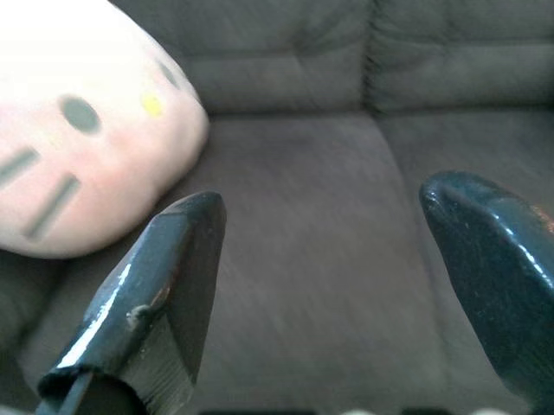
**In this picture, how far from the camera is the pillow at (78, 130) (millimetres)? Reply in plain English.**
Approximately 372 millimetres.

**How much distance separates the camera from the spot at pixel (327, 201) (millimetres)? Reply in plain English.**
Depth: 502 millimetres.

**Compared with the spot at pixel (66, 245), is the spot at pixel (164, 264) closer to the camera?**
Yes.

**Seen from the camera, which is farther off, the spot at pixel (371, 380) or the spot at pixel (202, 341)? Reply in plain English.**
The spot at pixel (371, 380) is further away.

